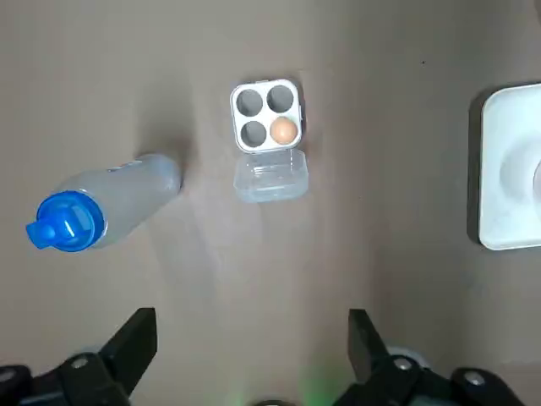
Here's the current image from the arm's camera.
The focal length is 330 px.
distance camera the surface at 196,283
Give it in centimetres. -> Around 60.8 centimetres.
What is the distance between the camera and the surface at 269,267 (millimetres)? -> That's 595 millimetres.
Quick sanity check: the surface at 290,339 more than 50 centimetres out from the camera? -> yep
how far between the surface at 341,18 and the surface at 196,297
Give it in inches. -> Estimated: 20.9 inches.
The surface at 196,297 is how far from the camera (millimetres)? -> Around 615 millimetres.
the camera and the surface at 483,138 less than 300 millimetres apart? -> nope
